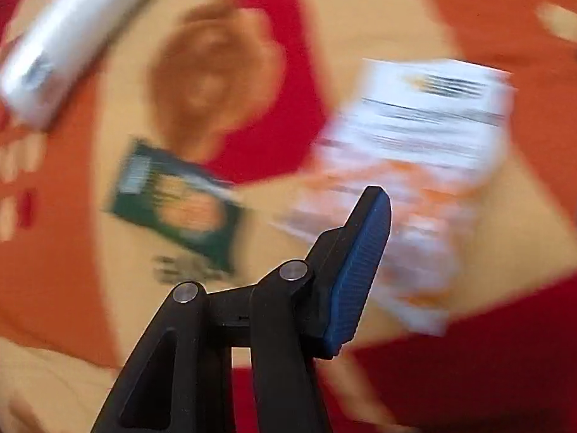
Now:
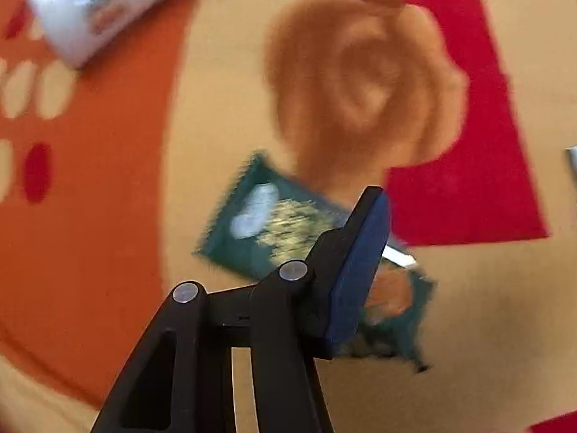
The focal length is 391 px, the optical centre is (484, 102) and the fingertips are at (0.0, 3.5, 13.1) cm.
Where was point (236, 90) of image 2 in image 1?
[132, 111]
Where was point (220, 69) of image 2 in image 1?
[122, 100]
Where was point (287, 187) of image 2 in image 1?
[156, 160]
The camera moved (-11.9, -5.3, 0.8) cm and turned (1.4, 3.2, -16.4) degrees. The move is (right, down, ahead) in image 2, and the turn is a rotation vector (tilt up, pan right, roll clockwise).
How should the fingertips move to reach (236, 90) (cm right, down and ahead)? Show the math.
In image 1: (132, 111)
Lens distortion: too large to triangulate
Estimated depth ~ 16.0 cm
Right of the camera ~ -11.9 cm
Down from the camera ~ -0.6 cm
From the fingertips = (right, down, depth) - fingertips = (-11.9, -0.6, 16.0) - (0.0, 3.5, 13.1) = (-11.9, -4.1, 2.9) cm
Would the fingertips close on that exact spot? no
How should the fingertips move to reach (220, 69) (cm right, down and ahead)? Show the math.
In image 1: (122, 100)
Lens distortion: too large to triangulate
Estimated depth ~ 16.1 cm
Right of the camera ~ -13.1 cm
Down from the camera ~ -1.7 cm
From the fingertips = (right, down, depth) - fingertips = (-13.1, -1.7, 16.1) - (0.0, 3.5, 13.1) = (-13.1, -5.2, 3.0) cm
Would the fingertips close on that exact spot? no
